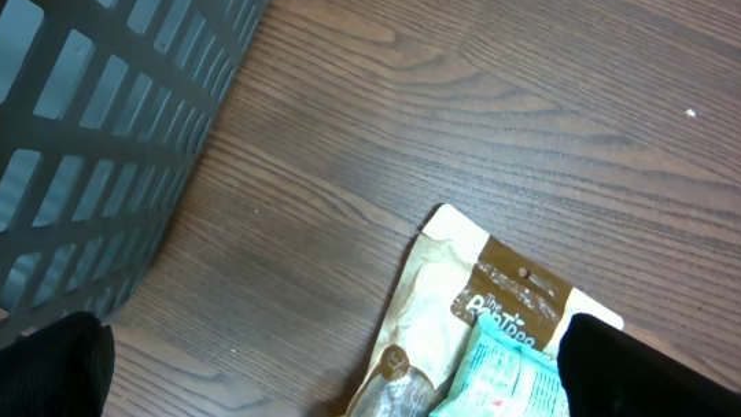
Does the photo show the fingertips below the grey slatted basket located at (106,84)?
Yes.
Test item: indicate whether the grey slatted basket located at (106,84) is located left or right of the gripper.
Left.
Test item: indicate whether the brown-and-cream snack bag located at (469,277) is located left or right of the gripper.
Right.
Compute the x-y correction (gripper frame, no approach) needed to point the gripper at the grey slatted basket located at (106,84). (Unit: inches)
3.0 in to the left, 1.4 in up.
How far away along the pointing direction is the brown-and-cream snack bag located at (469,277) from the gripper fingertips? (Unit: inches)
7.0 in.
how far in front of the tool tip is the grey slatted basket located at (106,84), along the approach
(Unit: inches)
3.3 in.
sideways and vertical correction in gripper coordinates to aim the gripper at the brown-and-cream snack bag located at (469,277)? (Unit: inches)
4.1 in to the right, 4.8 in down.
